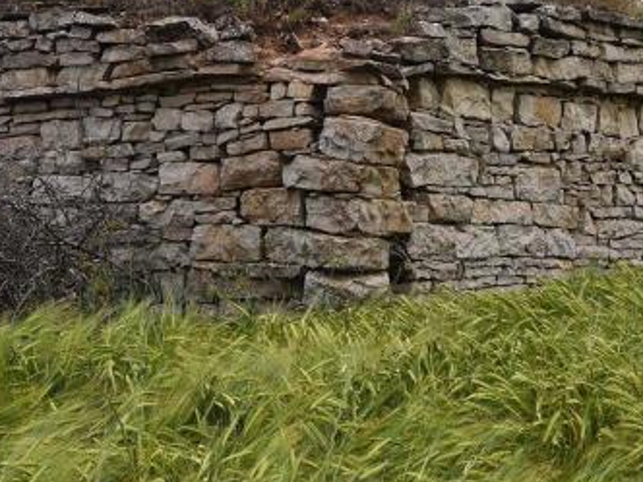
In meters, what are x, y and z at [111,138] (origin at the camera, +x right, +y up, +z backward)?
(-1.57, 0.77, -10.51)

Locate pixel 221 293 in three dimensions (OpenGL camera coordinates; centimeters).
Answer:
(-70, -37, -996)

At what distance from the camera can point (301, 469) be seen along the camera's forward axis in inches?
215

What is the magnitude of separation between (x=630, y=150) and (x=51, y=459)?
349 inches

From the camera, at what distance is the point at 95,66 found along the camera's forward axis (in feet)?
34.3

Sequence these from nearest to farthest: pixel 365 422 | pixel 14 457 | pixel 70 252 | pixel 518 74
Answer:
pixel 14 457
pixel 365 422
pixel 70 252
pixel 518 74

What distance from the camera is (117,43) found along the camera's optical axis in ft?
34.2

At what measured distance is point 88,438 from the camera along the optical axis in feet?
18.1

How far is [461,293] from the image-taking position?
10.4 metres

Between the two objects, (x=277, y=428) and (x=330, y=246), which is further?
(x=330, y=246)

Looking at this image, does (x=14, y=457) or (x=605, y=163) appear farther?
(x=605, y=163)

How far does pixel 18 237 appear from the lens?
8.76m

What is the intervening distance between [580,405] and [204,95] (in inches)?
187

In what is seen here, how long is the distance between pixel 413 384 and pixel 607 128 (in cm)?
647

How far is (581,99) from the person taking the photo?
40.4ft

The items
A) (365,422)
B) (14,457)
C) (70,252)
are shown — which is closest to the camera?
(14,457)

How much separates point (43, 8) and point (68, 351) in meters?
5.04

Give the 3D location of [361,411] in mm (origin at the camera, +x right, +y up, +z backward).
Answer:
(161, -729, -6221)

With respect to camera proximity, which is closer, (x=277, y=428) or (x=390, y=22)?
(x=277, y=428)

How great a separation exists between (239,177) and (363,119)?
953mm

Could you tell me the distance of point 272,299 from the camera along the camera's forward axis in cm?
994

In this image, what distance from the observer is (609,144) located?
12.6 metres

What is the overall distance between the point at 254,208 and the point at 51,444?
488 centimetres
